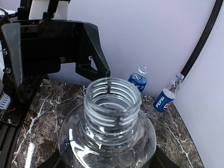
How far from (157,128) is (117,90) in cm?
47.4

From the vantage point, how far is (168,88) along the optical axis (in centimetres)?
39.8

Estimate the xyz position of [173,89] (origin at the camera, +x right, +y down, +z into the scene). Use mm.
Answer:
(231, 18, 384)

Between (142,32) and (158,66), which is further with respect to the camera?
(158,66)

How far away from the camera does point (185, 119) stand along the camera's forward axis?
0.551 meters

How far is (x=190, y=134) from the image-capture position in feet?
1.616

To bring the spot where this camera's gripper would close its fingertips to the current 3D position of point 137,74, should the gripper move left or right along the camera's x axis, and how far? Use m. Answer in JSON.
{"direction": "right", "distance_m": 0.095}

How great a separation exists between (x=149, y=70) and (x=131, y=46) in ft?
0.553

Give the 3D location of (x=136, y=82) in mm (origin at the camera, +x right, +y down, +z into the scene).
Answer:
(90, -5, 387)

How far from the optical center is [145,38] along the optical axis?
47.8 cm

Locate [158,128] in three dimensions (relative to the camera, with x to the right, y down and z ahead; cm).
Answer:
(21.0, 18.8, 45.6)

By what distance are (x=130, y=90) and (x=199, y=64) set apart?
666mm

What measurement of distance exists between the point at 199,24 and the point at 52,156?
28.21 inches

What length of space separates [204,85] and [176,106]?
0.730ft

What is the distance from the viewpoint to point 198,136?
44.0cm

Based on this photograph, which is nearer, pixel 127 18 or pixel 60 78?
pixel 127 18

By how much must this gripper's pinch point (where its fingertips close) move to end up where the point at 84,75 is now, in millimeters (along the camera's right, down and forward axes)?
(-29, -62, 42)

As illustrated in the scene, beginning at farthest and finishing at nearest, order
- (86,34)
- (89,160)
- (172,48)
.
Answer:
(172,48) > (86,34) > (89,160)

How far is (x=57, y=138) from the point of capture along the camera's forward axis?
12.26 inches

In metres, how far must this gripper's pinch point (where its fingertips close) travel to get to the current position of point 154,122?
0.450

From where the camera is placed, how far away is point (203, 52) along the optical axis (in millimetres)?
489

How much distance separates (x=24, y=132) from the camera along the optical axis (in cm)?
27.9

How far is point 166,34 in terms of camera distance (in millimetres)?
472

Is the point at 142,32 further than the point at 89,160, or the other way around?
the point at 142,32

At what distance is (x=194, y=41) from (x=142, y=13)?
341 millimetres

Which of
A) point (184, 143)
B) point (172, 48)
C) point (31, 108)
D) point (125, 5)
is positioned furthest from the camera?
point (172, 48)

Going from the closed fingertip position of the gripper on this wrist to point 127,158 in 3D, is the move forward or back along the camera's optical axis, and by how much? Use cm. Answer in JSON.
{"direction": "back", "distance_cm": 3.8}
